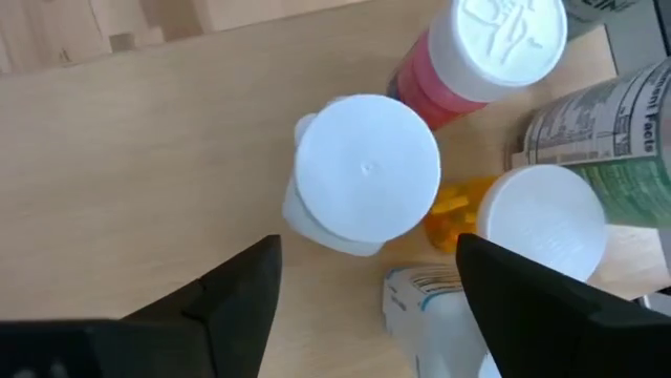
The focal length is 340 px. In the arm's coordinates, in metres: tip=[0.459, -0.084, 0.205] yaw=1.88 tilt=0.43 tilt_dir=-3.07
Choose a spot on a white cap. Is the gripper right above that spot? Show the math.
White cap: at (366, 172)
Where the gripper would land: (376, 247)
Offset right in the image ≈ -0.007 m
Offset up in the image ≈ 0.021 m
Image right, in the arm's axes = (cos(yaw), sin(yaw)) = (cos(1.88), sin(1.88)) = (-0.304, 0.953)
Image up, in the arm's axes = (-sin(yaw), cos(yaw)) = (-0.953, -0.304)
Move = offset right × image right + offset up × image up = -0.007 × (-0.304, 0.953) + 0.021 × (-0.953, -0.304) = (-0.018, -0.013) m
Target = tip + move = (0.459, -0.084) + (-0.018, -0.013) = (0.441, -0.097) m
Length of the move = √((-0.018)² + (-0.013)²) = 0.022 m
Lined up (within 0.02 m)? 0.022 ≥ 0.02, so no
